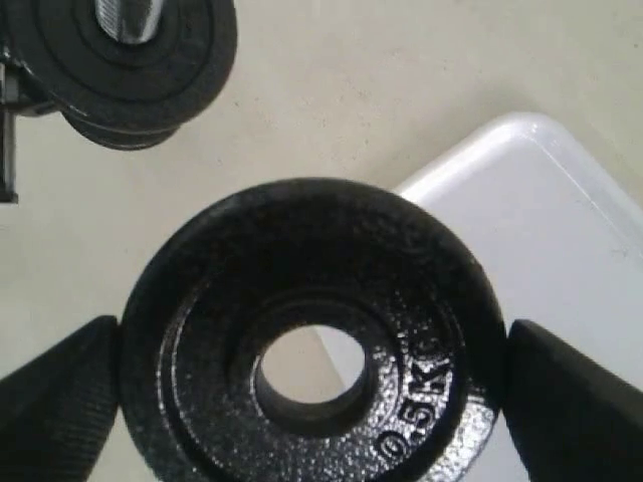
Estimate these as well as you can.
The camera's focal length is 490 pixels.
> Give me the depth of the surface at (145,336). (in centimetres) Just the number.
9.3
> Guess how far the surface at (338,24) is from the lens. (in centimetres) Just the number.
39.2
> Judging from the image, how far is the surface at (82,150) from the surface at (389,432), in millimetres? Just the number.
469
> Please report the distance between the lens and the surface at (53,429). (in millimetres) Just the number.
76
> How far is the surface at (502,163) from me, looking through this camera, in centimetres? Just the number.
31.6
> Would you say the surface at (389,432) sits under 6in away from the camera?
yes
